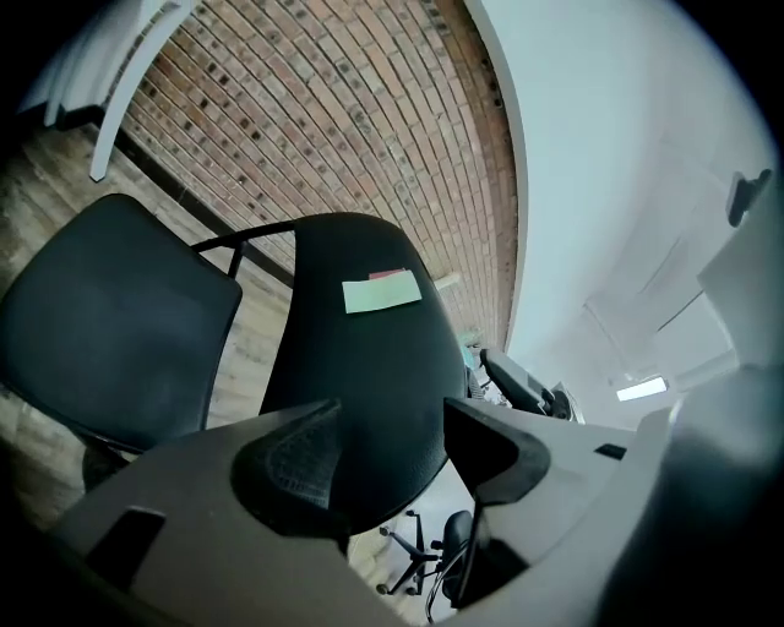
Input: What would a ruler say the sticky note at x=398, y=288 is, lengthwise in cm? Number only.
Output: 7.4
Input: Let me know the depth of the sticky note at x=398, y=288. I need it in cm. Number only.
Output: 18.5
